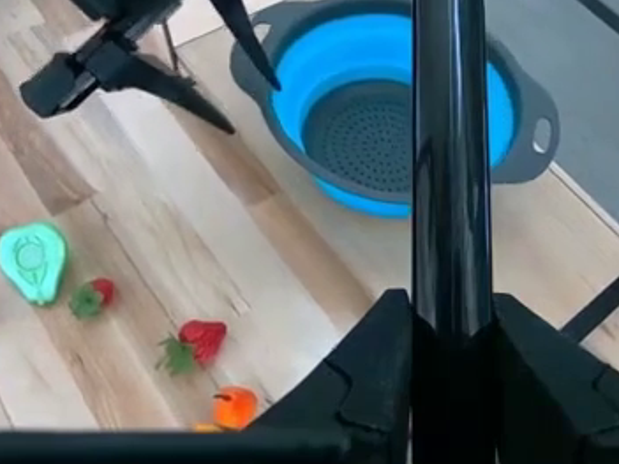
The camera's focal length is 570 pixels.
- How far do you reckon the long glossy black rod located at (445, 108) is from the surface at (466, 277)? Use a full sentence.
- The actual distance between the long glossy black rod located at (445, 108) and the surface at (466, 277) is close to 1.2 in.
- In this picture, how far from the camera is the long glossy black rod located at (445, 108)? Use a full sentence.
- Measured from the camera, the long glossy black rod located at (445, 108) is 3.9 in away.
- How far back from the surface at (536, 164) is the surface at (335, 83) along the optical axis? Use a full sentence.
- The camera's distance to the surface at (335, 83) is greater than its distance to the surface at (536, 164) by 4.1 in.
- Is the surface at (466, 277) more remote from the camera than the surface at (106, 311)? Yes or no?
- no
